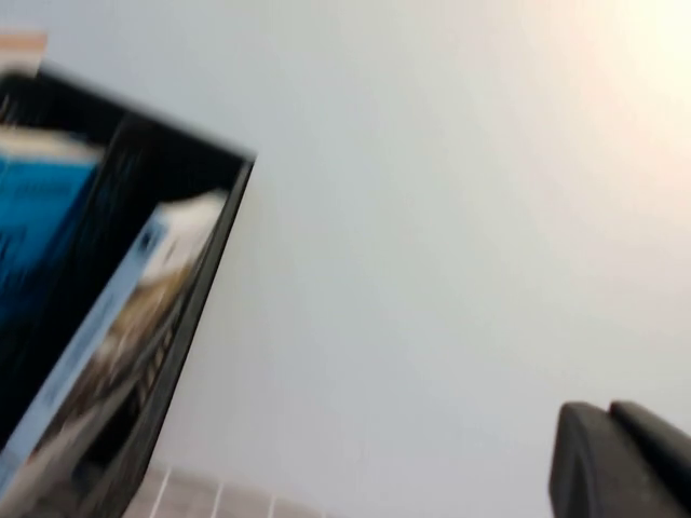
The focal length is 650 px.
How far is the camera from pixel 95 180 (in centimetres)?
44.6

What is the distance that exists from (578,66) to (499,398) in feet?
0.992

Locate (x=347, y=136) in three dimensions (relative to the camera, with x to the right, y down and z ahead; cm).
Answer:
(0.3, -11.7, 55.6)

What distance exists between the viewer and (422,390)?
60.7 cm

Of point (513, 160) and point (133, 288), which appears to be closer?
point (133, 288)

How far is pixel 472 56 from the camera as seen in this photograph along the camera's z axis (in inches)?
21.66

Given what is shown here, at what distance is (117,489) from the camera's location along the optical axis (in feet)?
1.446

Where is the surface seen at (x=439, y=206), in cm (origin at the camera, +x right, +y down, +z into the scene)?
(8.5, -5.9, 57.3)

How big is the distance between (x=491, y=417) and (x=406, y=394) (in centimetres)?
8.5

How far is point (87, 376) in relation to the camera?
35.6 cm

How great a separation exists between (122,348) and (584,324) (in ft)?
1.348

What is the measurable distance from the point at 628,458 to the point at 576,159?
1.709 feet

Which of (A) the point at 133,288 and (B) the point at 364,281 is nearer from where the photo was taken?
(A) the point at 133,288

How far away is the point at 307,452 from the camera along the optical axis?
2.009 feet

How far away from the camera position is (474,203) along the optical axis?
1.883 ft

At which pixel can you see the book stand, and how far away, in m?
(163,325), 0.464 m

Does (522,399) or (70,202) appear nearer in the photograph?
(70,202)

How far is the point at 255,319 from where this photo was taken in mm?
586
